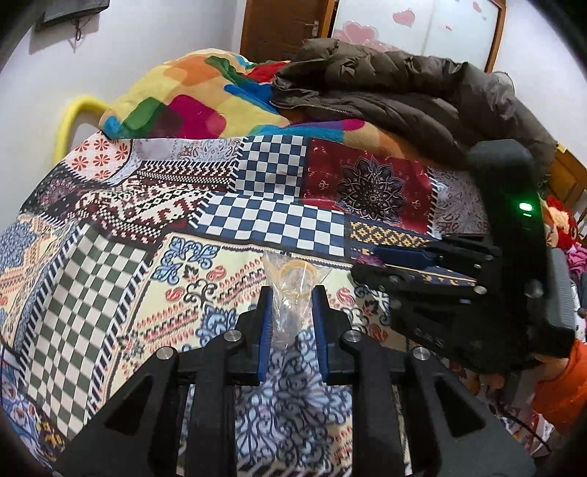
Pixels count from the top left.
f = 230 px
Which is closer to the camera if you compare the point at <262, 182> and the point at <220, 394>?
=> The point at <220, 394>
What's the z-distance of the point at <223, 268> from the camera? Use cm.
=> 17.7 centimetres
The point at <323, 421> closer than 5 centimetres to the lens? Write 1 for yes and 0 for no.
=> 0
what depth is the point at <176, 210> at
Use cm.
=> 21.5 centimetres
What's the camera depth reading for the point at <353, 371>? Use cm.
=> 6.2 centimetres
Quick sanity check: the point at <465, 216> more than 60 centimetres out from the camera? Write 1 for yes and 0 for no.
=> 0
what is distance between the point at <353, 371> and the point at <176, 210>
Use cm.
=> 22.1 centimetres
